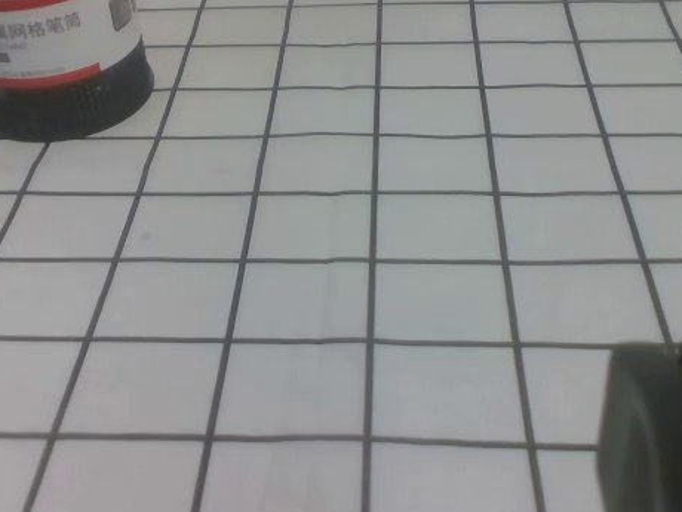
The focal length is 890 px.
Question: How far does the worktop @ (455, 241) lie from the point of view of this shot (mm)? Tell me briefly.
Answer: Its depth is about 334 mm.

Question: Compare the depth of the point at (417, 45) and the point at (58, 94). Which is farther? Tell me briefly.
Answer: The point at (417, 45) is deeper.

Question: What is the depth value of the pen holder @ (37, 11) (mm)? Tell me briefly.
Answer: Close to 352 mm.

